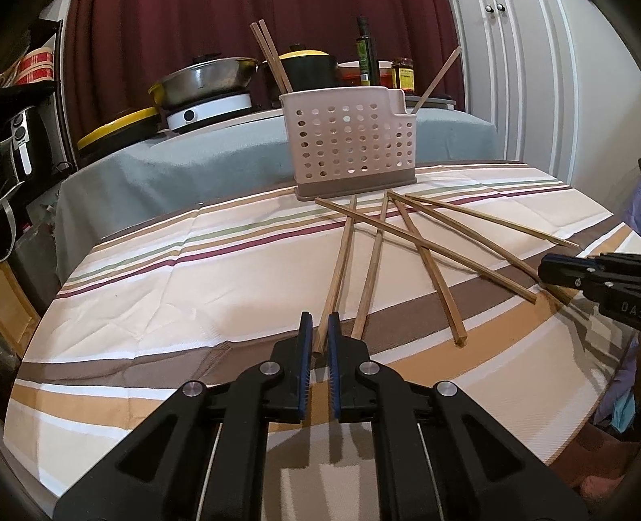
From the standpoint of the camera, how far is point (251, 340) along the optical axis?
0.150 m

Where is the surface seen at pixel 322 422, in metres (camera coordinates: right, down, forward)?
(0.001, 0.079, 0.104)

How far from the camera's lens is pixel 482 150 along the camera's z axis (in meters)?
0.551

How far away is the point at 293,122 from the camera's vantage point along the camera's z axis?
270 mm

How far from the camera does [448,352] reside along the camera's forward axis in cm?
12.4

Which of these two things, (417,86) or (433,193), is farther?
(417,86)

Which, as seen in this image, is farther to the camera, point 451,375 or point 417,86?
point 417,86

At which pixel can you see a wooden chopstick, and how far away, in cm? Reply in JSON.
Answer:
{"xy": [338, 272], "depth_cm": 19.2}

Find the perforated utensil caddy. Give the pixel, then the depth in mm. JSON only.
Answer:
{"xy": [351, 141], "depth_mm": 292}

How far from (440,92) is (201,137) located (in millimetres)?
925

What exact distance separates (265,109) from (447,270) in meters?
0.722

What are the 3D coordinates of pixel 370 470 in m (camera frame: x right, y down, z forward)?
(0.022, 0.094, 0.080)

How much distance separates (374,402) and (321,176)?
0.293 meters

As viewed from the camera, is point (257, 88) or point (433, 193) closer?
point (433, 193)

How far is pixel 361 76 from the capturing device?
0.565 meters

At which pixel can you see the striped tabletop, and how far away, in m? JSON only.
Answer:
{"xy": [159, 280], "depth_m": 0.216}

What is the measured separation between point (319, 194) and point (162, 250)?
22.1 centimetres

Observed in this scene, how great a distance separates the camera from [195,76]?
41.3cm

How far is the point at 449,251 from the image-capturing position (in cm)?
18.9

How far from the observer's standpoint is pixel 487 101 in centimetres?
74.1
